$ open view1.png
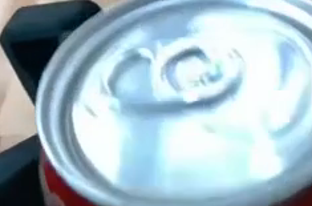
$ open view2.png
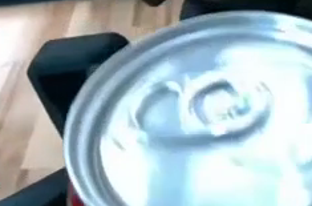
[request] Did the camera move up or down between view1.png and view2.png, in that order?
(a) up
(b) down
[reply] a
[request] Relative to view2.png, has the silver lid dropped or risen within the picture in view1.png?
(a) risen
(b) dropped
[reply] a
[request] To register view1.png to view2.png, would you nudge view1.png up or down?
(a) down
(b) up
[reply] a
